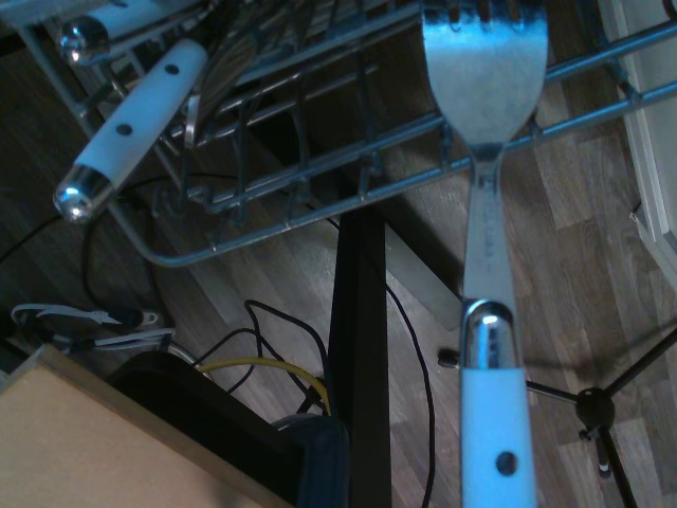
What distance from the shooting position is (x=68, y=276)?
4.383 ft

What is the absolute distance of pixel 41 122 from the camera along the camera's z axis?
1.138 m

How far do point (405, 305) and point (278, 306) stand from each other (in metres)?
0.271

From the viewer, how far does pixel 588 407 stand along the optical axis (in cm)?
130.1

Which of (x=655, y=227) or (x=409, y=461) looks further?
(x=409, y=461)

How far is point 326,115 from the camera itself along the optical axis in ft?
3.452

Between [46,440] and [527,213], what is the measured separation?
1.005 metres

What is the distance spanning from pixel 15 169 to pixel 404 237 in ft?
2.428

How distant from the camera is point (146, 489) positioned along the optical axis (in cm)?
35.0

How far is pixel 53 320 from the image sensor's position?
4.583 feet

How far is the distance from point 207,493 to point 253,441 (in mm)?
37

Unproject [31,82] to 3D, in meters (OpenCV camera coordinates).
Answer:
(-0.543, -0.302, 1.100)

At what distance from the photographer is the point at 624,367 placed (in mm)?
1375

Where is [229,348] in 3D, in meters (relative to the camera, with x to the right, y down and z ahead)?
(-0.264, 0.203, 1.420)

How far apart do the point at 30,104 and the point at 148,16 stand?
1.048 m

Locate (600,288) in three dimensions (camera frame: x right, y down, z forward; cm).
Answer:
(50.2, 6.1, 126.8)

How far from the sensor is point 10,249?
129.4 centimetres

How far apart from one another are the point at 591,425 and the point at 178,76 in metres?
1.261

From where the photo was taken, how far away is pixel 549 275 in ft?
4.133
